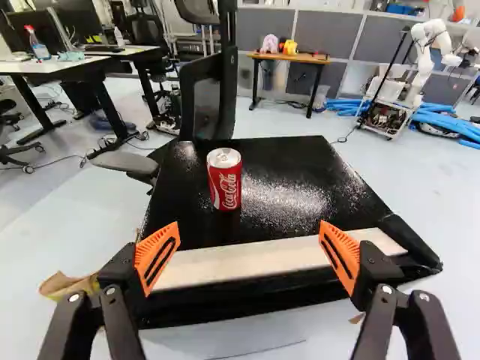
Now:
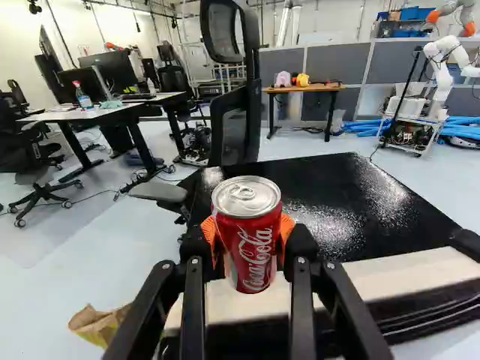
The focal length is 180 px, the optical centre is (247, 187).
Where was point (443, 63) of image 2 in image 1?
[427, 47]
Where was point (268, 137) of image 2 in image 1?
[251, 109]
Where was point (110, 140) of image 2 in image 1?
[73, 98]
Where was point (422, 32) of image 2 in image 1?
[414, 10]
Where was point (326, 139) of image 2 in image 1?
[308, 116]
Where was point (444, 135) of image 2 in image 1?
[416, 121]
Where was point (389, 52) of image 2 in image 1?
[379, 28]
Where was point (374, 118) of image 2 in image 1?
[356, 97]
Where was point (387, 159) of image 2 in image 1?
[360, 140]
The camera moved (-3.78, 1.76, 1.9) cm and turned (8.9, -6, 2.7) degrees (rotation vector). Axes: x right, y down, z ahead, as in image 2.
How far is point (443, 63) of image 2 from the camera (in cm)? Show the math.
In image 1: (427, 47)
Lens distortion: too large to triangulate
Estimated depth ≈ 168.8 cm
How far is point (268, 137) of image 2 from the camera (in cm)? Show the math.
In image 1: (251, 109)
Lens distortion: small
With the camera's turn undone = (251, 109) rotated by (-8.9, 6, -2.7) degrees = (266, 139)
Parallax in x = 266 − 268 = -2 px, too small to triangulate
Estimated depth ≈ 293.0 cm
